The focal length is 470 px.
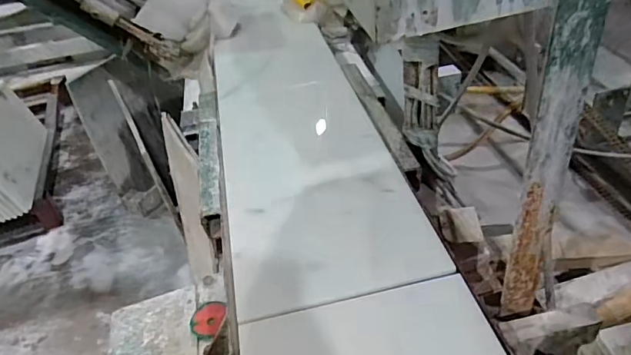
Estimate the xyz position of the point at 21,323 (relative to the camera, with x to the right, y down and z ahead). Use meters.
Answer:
(-1.006, 0.502, 1.610)

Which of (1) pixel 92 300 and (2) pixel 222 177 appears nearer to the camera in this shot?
(2) pixel 222 177

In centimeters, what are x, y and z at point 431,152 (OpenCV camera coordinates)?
(23.0, -5.0, 93.5)

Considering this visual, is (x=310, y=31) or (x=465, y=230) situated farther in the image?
(x=310, y=31)

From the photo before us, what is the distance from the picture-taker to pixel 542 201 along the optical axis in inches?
21.50

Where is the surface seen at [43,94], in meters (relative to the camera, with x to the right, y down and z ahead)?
(-1.466, -0.450, 2.534)

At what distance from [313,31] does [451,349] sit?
1006 mm

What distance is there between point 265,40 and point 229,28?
120 millimetres

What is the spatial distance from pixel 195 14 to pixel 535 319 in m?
1.144

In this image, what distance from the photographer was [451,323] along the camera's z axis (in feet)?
1.837

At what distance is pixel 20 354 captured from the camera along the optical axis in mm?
1510

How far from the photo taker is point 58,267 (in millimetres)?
1754

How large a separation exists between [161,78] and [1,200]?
80.5cm

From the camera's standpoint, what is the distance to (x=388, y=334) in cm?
56.3

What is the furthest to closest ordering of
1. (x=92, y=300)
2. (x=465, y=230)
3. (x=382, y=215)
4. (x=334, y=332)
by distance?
(x=92, y=300) → (x=465, y=230) → (x=382, y=215) → (x=334, y=332)

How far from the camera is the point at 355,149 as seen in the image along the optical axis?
2.829 ft

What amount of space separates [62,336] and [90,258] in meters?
0.301

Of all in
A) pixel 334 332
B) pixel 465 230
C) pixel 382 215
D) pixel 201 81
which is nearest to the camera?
pixel 334 332

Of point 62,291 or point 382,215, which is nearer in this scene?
point 382,215

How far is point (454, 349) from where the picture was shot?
534 millimetres

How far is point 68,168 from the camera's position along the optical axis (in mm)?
2257

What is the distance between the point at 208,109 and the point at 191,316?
480 millimetres

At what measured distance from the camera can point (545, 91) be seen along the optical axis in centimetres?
45.2
